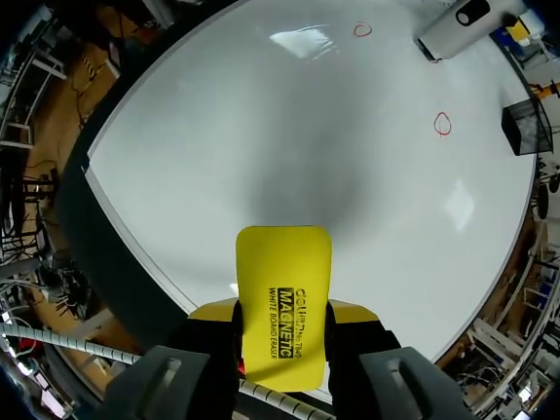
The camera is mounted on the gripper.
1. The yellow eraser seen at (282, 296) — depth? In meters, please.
0.089 meters.
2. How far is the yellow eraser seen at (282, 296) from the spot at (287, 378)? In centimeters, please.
5.4 centimeters.
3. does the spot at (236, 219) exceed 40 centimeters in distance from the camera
No.
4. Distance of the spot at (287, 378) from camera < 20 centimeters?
Yes.
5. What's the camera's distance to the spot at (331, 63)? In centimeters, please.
17.3 centimeters.
